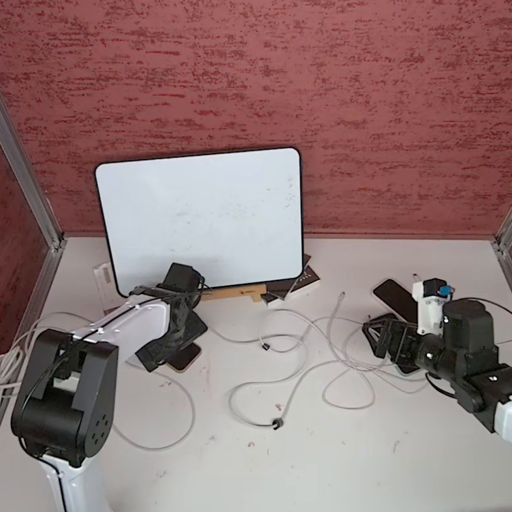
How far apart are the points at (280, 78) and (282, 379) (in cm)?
60.5
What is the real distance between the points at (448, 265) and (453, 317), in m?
0.59
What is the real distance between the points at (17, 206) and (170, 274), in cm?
53.0
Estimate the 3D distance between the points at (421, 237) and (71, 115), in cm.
89.9
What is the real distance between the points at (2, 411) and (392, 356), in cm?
76.0
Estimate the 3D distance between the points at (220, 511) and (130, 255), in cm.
53.2
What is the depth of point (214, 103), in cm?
98.0
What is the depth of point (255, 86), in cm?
94.9
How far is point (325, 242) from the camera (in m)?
1.26
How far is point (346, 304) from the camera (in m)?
1.10
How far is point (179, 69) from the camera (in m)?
0.92
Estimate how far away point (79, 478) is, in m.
0.55
